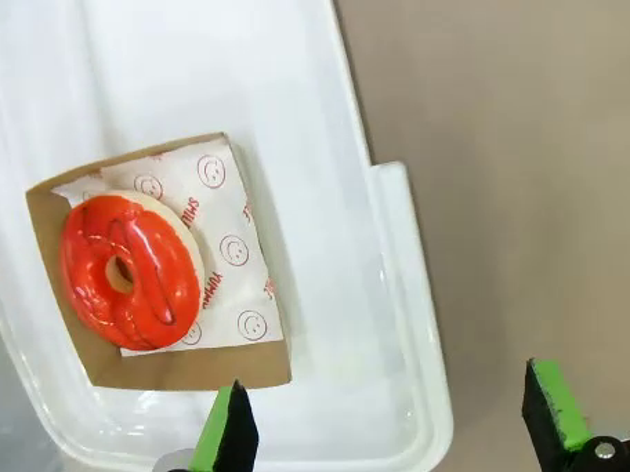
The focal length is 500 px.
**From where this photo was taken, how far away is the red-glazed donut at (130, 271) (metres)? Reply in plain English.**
Roughly 0.255 m.

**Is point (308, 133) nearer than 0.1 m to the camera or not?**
no

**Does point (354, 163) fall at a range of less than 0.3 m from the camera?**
yes

